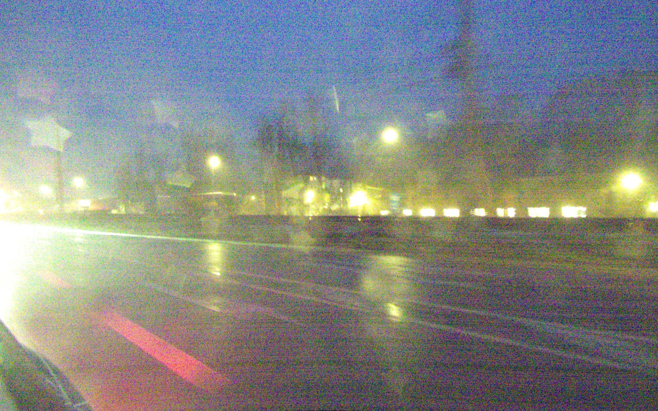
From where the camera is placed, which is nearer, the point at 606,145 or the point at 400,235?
the point at 400,235

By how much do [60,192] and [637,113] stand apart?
6452 cm

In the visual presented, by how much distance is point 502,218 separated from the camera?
60.1 feet

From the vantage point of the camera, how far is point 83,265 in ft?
32.5

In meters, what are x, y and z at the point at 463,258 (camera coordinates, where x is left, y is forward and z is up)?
(-4.06, 9.97, -1.53)

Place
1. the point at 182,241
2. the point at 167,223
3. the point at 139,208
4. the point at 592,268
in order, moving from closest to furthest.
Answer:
1. the point at 592,268
2. the point at 182,241
3. the point at 167,223
4. the point at 139,208

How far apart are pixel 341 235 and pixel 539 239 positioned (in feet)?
23.4

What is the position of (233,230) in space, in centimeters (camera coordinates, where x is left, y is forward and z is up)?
(517, 1947, -146)

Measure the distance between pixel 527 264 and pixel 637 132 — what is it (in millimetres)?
34174

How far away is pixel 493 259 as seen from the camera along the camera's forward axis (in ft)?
31.4

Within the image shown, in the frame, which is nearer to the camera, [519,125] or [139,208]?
[519,125]

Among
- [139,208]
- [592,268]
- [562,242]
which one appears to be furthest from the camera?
[139,208]

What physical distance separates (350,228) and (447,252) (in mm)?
6539

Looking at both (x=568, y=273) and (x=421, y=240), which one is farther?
(x=421, y=240)

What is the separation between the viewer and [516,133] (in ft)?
123

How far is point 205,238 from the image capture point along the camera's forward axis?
17.6 metres

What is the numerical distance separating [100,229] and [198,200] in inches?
1365

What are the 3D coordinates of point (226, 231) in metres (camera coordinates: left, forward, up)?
(5.33, 18.62, -1.44)

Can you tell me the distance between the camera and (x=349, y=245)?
12597mm

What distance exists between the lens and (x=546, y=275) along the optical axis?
9513 mm

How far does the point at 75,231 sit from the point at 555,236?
32.6 meters

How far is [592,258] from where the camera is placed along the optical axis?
847cm

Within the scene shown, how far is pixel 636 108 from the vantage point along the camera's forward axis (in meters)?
31.5
